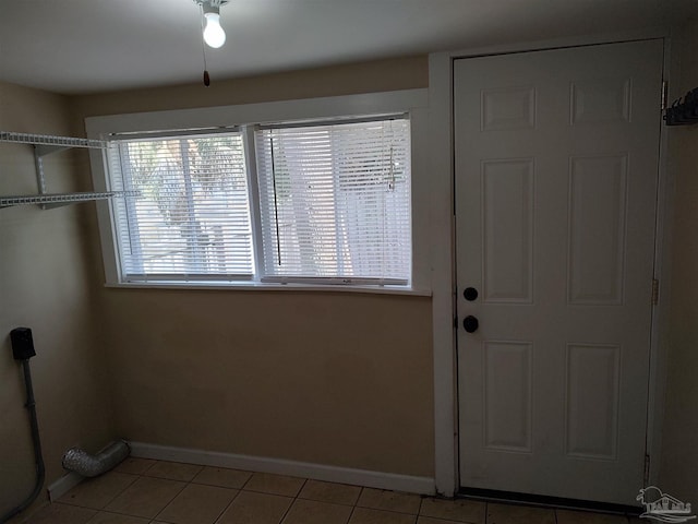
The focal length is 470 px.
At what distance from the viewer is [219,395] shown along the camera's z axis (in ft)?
8.87

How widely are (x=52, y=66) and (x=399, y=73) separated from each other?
153 centimetres

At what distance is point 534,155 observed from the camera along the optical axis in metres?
2.07

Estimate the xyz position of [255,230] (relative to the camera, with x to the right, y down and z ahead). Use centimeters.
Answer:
(-50, -17, 251)

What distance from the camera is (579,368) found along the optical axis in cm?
216

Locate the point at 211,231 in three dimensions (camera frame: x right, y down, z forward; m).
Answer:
(-0.76, -0.17, 2.58)

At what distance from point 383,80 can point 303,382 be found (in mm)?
1600

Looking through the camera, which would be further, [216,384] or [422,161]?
[216,384]

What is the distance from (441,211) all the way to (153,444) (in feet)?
7.35

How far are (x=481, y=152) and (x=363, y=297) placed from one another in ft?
2.93

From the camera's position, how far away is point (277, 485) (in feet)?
8.42

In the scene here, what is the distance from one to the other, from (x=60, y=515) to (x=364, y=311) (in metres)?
1.87

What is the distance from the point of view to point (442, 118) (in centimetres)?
212

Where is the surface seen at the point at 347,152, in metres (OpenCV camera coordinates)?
(-0.01, -0.54, 2.30)

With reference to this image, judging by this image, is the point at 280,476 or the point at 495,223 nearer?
the point at 495,223

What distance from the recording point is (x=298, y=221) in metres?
2.44

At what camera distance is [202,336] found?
8.76 feet

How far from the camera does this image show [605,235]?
80.3 inches

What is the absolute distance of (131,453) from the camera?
2914 millimetres

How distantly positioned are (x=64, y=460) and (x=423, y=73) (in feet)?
9.00

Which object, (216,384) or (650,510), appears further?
(216,384)
